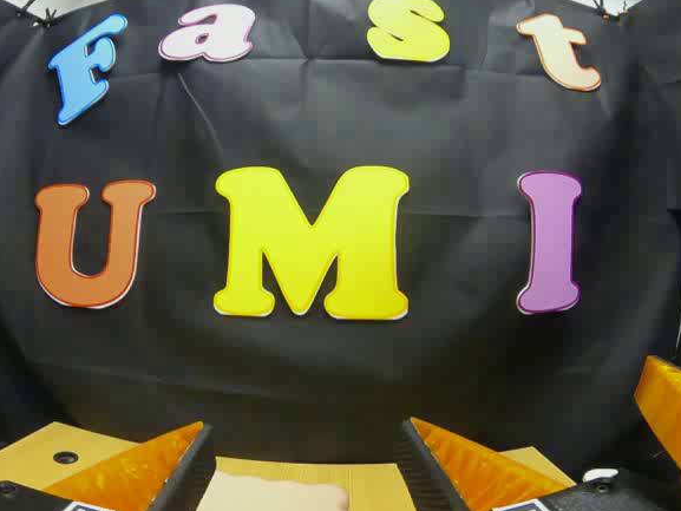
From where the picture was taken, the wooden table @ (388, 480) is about 0.545 m away.
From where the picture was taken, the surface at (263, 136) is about 0.613 m away.
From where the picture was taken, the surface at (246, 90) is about 0.615 m away.
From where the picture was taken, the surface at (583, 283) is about 0.622 m away.
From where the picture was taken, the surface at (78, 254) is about 0.600 m away.
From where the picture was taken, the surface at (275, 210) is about 0.602 m away.
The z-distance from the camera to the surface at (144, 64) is 0.620 m.
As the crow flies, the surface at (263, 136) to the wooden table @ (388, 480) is 0.724 m.
